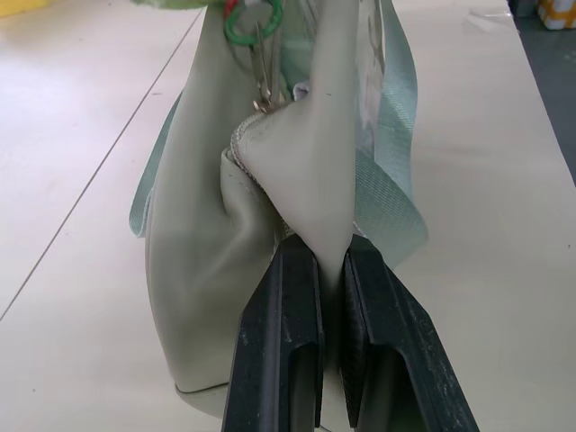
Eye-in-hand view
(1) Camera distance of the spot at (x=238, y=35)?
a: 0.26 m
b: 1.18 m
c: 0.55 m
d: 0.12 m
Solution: d: 0.12 m
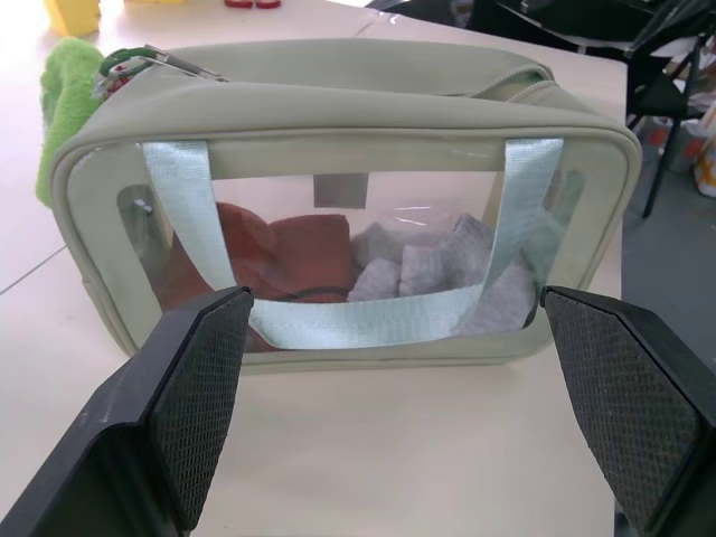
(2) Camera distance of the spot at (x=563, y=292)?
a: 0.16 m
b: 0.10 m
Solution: b: 0.10 m
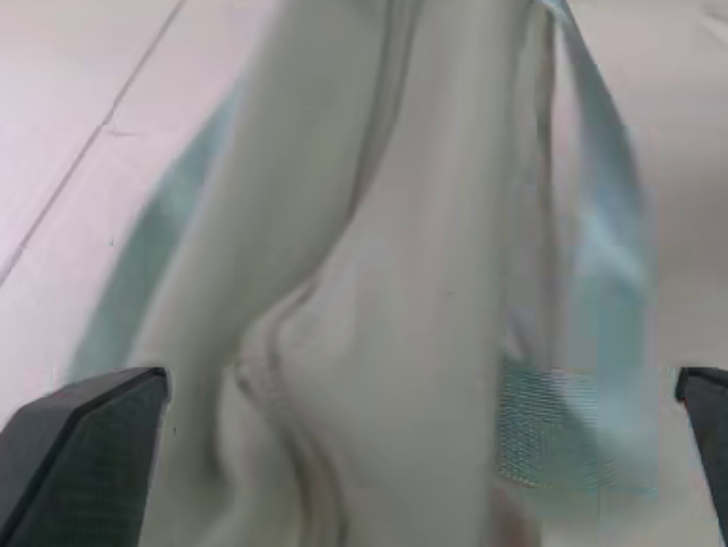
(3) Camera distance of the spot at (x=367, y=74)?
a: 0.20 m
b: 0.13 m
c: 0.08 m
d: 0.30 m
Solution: a: 0.20 m
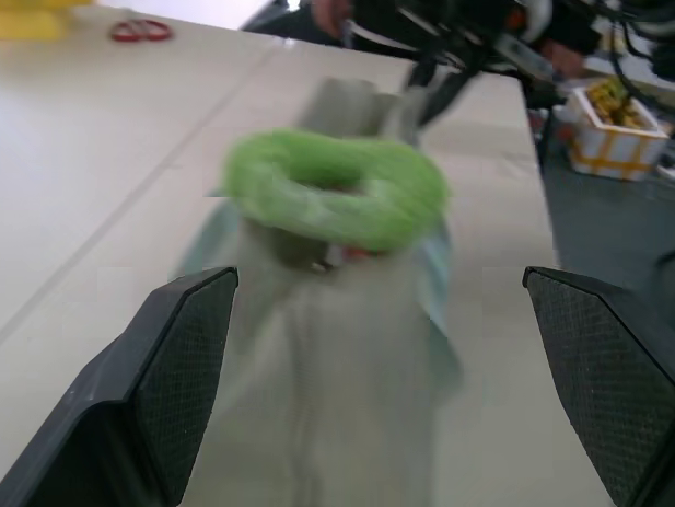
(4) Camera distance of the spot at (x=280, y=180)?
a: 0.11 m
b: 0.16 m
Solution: b: 0.16 m
